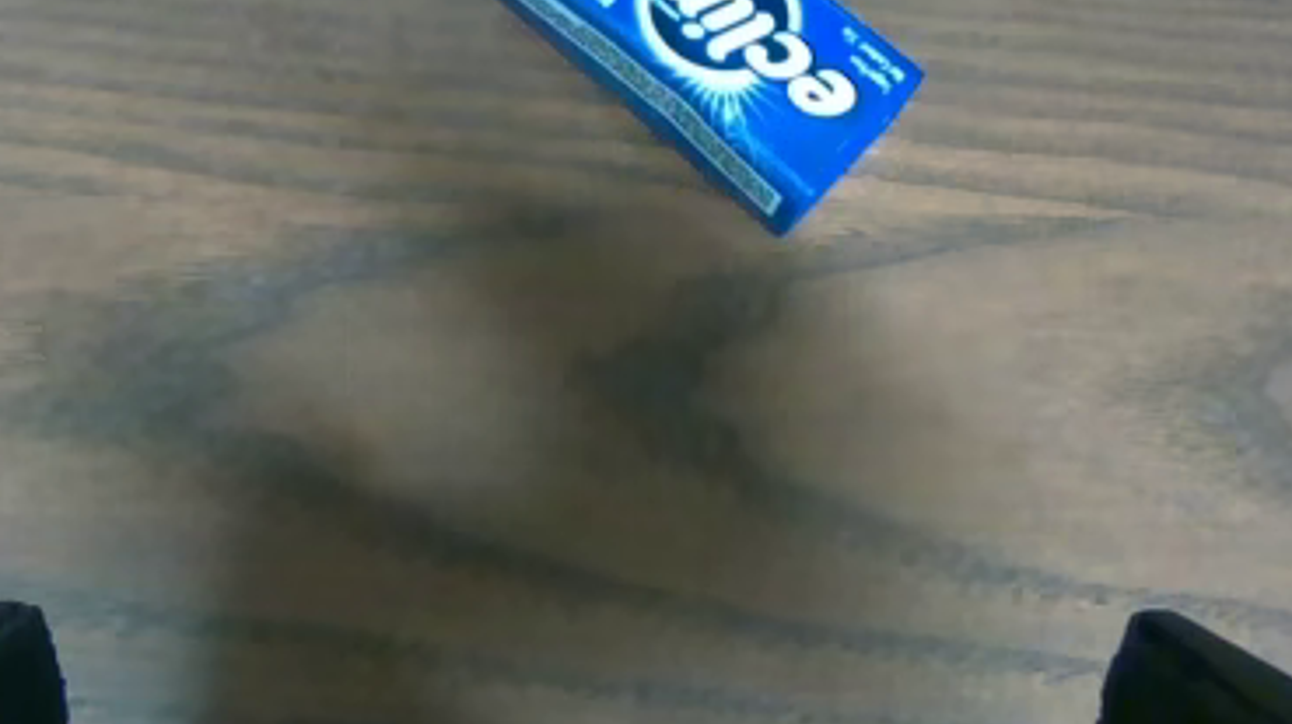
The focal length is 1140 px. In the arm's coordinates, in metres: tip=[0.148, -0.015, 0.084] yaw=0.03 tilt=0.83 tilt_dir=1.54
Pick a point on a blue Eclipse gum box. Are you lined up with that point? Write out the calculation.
Blue Eclipse gum box: pixel (761, 78)
Where the gripper would land if it went straight down: (521, 691)
Offset right in the picture ≈ 0.039 m
Offset up in the picture ≈ 0.104 m
Picture right, in the arm's axes = (cos(yaw), sin(yaw)) = (cos(0.03), sin(0.03)) = (1.000, 0.030)
Picture up, in the arm's axes = (-sin(yaw), cos(yaw)) = (-0.030, 1.000)
Move = offset right × picture right + offset up × picture up = 0.039 × (1.000, 0.030) + 0.104 × (-0.030, 1.000) = (0.036, 0.105) m
Goal = tip + move = (0.148, -0.015) + (0.036, 0.105) = (0.184, 0.090) m
Distance to move = √(0.036² + 0.105²) = 0.111 m
Lined up (within 0.02 m)? 0.111 ≥ 0.02, so no
